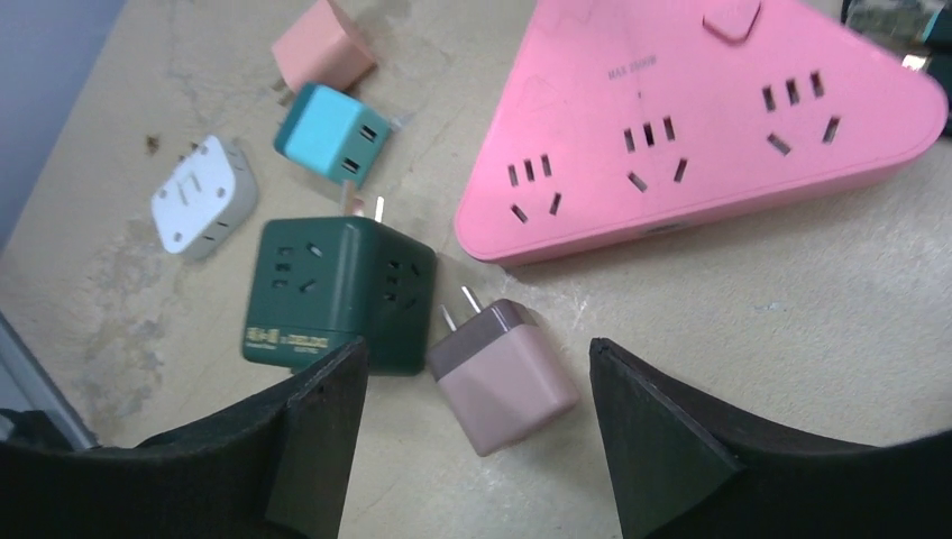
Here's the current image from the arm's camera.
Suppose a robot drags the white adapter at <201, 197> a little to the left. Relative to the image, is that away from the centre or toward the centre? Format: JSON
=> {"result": "away from the centre"}
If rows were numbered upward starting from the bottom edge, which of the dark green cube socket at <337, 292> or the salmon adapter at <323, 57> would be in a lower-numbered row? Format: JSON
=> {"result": "the dark green cube socket"}
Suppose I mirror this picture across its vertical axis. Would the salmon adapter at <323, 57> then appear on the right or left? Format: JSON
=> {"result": "right"}
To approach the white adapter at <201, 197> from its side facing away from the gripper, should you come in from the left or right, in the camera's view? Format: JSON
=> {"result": "left"}
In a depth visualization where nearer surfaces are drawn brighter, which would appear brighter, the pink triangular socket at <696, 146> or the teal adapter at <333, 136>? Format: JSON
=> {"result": "the pink triangular socket"}
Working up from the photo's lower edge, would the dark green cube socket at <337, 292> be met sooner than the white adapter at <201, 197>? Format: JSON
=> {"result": "yes"}
